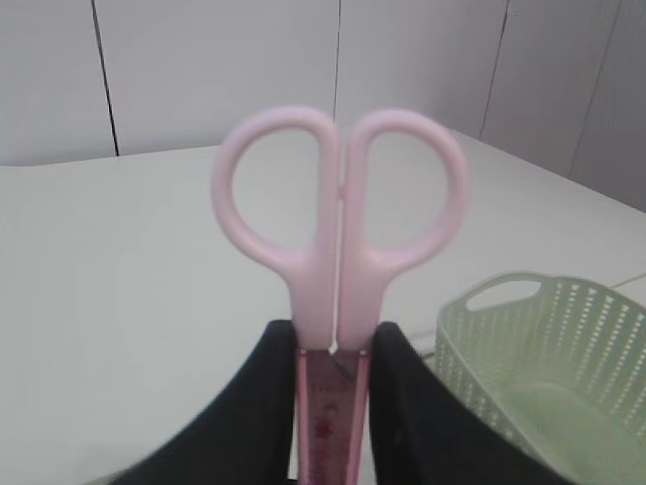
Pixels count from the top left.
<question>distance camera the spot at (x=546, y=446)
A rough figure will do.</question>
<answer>35 centimetres</answer>
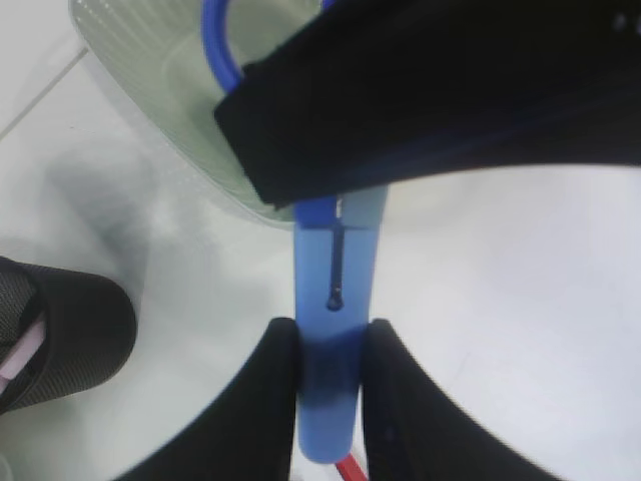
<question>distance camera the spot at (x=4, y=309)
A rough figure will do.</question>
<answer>32 centimetres</answer>
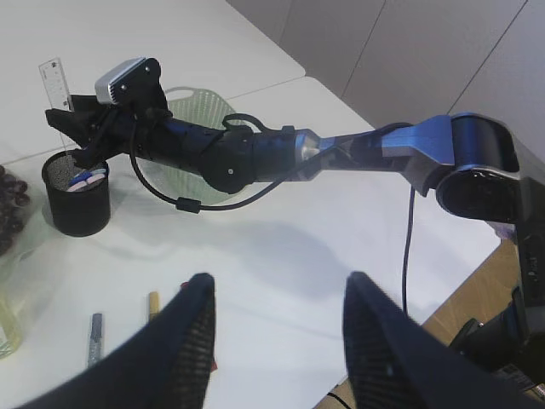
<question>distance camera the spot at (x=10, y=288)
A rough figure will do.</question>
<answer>55 centimetres</answer>
